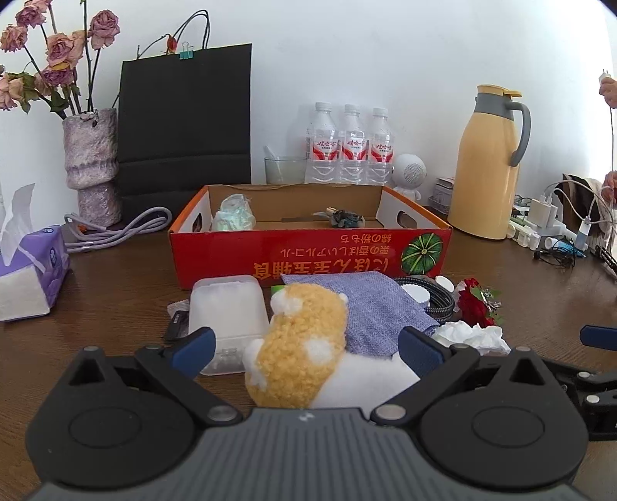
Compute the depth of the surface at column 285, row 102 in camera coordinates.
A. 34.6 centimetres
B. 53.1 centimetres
B.
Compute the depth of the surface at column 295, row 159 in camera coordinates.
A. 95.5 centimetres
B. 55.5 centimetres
B.
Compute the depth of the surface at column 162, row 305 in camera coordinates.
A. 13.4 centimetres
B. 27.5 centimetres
B.
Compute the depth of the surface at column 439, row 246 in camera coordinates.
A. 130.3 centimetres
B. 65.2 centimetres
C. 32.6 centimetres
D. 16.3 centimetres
C.
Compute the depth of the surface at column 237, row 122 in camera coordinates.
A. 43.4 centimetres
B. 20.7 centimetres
A.
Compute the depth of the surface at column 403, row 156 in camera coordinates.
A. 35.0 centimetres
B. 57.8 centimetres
B.
